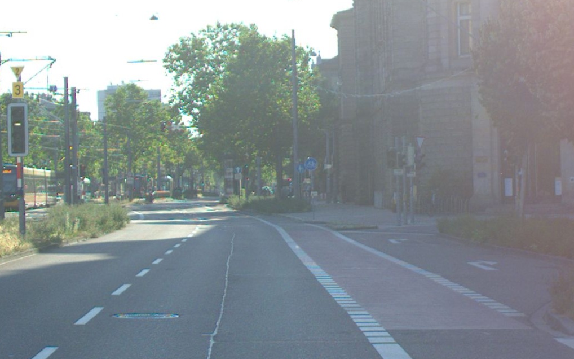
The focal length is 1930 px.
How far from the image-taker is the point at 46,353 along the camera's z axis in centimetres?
1745

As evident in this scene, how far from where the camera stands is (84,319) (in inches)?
843

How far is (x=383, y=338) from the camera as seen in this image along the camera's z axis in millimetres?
19022

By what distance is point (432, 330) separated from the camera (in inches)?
795

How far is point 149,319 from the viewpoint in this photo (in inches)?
850

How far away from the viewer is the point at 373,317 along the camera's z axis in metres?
22.2

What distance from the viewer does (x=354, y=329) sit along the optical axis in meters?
20.2

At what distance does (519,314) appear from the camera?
2269 centimetres

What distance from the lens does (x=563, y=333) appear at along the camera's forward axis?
19645mm
